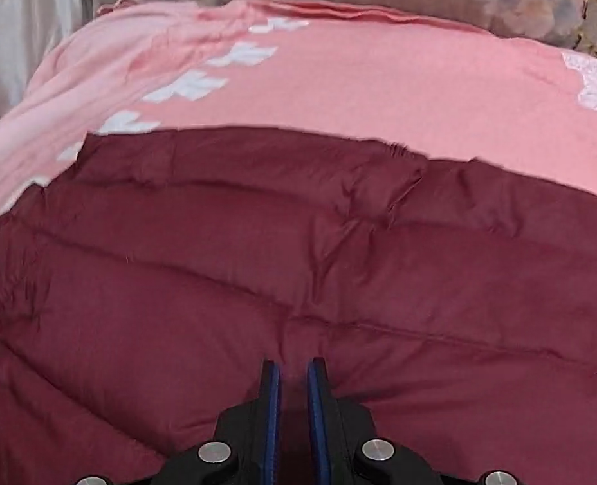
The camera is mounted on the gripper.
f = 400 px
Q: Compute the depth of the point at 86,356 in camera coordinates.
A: 141mm
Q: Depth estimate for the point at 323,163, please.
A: 213mm
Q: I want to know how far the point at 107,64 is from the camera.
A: 581mm
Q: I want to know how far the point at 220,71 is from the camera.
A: 539mm
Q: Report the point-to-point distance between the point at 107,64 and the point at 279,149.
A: 538mm
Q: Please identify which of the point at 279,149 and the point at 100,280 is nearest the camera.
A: the point at 100,280
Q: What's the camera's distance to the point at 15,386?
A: 134mm
